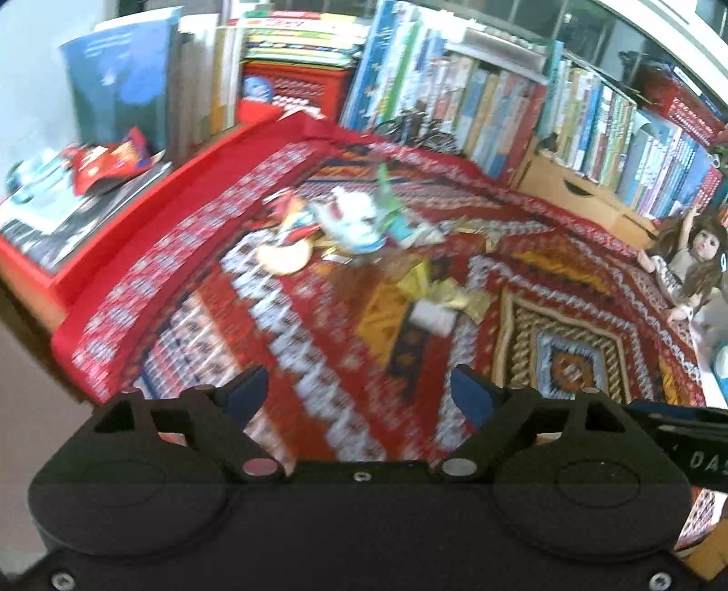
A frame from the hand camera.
true distance the spot at (431, 59) to the spot at (399, 381): 560mm.
measured depth of the spot at (320, 263): 369mm.
estimated 3D distance, the spot at (289, 241) to the spot at (231, 48): 423mm.
depth reading for the spot at (231, 48): 475mm.
the spot at (88, 202) depth from viewpoint: 307mm.
the spot at (399, 381) camera depth: 293mm.
